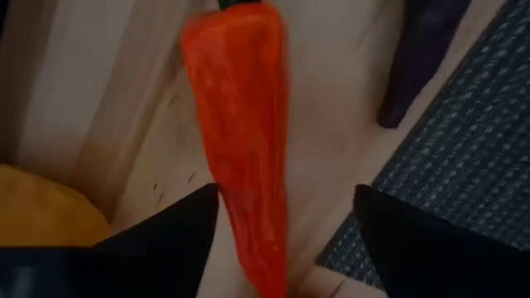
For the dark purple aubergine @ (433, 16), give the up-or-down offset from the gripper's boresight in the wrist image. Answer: up by 68 millimetres
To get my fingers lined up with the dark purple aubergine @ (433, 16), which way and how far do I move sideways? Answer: right by 45 millimetres
